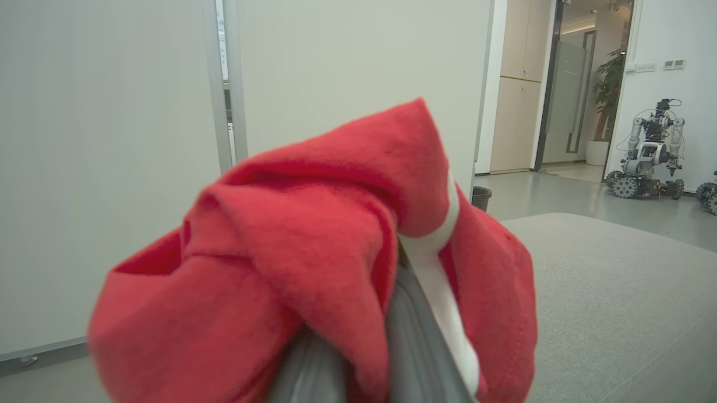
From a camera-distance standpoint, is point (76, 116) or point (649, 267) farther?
point (76, 116)

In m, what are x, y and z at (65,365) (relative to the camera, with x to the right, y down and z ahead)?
(-0.793, 0.445, 0.720)

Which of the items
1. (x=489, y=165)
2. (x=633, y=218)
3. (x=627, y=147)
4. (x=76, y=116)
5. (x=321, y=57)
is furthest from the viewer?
(x=489, y=165)

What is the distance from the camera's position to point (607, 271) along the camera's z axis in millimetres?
553

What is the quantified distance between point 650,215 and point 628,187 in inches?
17.77

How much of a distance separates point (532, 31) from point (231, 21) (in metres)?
4.086

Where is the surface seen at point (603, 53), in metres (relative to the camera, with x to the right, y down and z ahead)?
(3.346, -2.024, 3.733)

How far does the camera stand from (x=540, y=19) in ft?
11.529

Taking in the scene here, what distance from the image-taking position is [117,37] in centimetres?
65.9

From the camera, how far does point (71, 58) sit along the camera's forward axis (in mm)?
627

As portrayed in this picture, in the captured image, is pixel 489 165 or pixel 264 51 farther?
pixel 489 165

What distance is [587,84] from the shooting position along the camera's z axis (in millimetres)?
4059

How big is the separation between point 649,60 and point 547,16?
1.365m

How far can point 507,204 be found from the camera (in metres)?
2.642

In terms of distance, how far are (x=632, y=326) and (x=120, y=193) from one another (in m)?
1.117

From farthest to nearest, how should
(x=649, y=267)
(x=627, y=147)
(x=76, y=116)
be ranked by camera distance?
(x=627, y=147) > (x=76, y=116) > (x=649, y=267)

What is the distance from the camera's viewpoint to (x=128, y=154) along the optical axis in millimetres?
724

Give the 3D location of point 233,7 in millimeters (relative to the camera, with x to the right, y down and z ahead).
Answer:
(-341, -530, 755)

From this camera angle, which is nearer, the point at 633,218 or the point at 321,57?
the point at 321,57

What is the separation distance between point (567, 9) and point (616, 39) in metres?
0.778

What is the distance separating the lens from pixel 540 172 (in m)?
3.979

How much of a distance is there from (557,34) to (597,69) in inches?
36.44

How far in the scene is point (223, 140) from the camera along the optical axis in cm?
82.2
